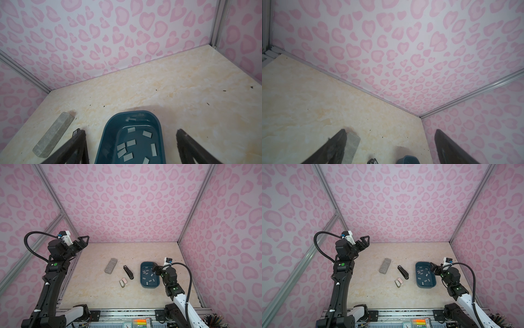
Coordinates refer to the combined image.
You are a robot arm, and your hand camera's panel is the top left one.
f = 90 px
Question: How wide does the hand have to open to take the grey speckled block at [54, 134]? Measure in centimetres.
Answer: About 6.8 centimetres

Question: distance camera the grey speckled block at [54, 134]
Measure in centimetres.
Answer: About 37.3 centimetres

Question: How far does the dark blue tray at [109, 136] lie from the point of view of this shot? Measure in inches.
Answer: About 10.8 inches

